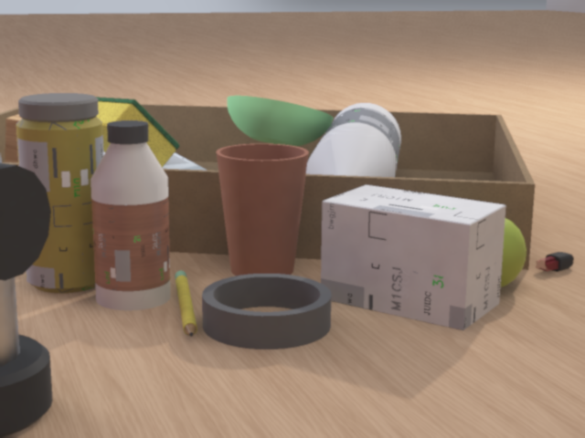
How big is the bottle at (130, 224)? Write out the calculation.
Real span ≈ 14.0 cm
Edge pixels: (127, 120), (133, 309)
Span in the image = √((133 − 127)² + (309 − 120)²) = 189 px
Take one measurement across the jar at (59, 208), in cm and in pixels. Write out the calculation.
Real span ≈ 15.4 cm
Edge pixels: (59, 93), (59, 293)
Span in the image = 293 − 93 = 200 px
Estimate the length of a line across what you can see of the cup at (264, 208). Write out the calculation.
Real span ≈ 6.2 cm
Edge pixels: (224, 209), (301, 208)
Span in the image = √((301 − 224)² + (209 − 208)²) = 77 px
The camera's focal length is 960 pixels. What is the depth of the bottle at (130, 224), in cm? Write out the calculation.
Distance = focal length × real span / span in the image = 960 × 14.0 / 189 = 71.1 cm
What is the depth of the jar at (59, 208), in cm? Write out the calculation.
Distance = focal length × real span / span in the image = 960 × 15.4 / 200 = 73.9 cm
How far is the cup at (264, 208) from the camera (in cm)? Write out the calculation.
Distance = focal length × real span / span in the image = 960 × 6.2 / 77 = 77.3 cm
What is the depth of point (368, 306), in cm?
71.7
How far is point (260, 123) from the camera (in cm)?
103.1
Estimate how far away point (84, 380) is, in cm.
59.1
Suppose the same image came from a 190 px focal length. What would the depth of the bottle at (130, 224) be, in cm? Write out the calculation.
Distance = focal length × real span / span in the image = 190 × 14.0 / 189 = 14.1 cm
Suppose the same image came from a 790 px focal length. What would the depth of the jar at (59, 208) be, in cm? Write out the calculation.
Distance = focal length × real span / span in the image = 790 × 15.4 / 200 = 60.8 cm
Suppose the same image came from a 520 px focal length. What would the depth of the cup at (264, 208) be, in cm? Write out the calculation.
Distance = focal length × real span / span in the image = 520 × 6.2 / 77 = 41.9 cm
